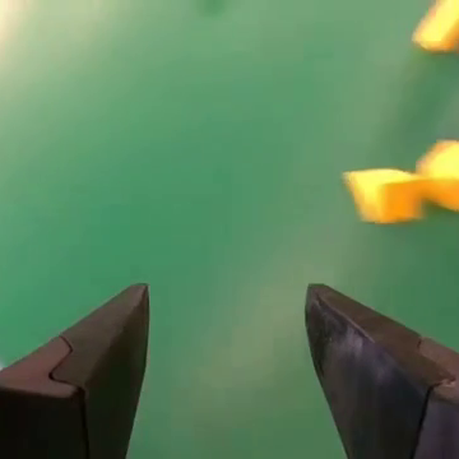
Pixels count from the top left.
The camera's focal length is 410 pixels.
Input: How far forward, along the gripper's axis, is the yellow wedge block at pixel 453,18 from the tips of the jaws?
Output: 28.1 cm
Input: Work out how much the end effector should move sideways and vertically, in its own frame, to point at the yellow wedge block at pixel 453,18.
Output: 20.2 cm to the right, then 10.7 cm up
